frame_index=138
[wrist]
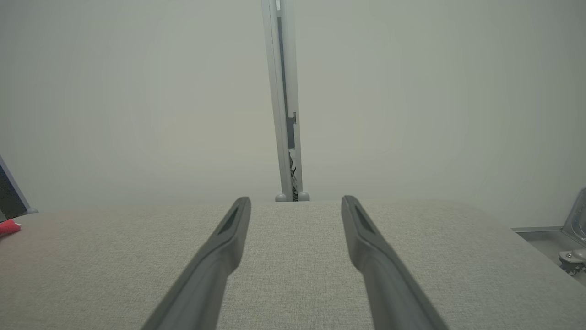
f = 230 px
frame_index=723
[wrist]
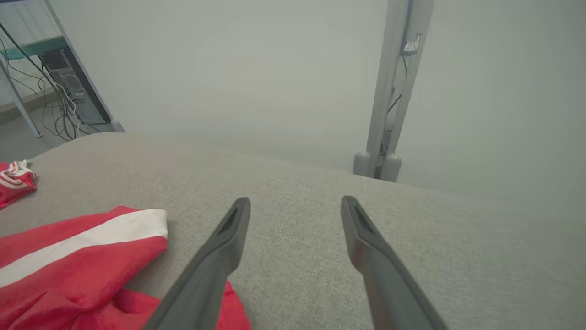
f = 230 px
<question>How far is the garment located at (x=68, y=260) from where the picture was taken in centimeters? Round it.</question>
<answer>16</answer>
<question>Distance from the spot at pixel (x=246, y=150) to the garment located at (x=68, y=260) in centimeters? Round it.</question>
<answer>59</answer>
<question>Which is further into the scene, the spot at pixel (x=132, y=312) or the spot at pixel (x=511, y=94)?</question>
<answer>spot at pixel (x=511, y=94)</answer>
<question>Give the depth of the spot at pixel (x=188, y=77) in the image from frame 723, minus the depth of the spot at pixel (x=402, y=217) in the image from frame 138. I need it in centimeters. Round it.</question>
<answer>26</answer>
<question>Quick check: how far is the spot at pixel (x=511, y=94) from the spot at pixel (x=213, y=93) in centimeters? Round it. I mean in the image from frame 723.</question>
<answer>68</answer>
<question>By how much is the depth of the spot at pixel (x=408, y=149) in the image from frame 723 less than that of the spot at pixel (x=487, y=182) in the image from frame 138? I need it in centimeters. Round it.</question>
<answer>16</answer>
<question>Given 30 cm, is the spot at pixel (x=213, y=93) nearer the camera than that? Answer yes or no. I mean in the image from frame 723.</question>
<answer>no</answer>
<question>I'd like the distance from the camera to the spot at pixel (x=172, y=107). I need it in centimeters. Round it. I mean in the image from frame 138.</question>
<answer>66</answer>
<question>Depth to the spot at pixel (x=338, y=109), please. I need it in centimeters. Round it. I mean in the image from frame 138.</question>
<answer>65</answer>
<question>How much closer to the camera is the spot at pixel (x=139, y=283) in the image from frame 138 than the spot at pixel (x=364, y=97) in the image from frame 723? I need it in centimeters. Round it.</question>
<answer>24</answer>
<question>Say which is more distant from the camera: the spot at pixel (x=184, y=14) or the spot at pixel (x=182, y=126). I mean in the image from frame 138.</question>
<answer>spot at pixel (x=182, y=126)</answer>
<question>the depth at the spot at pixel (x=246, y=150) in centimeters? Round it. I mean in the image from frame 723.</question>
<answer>73</answer>
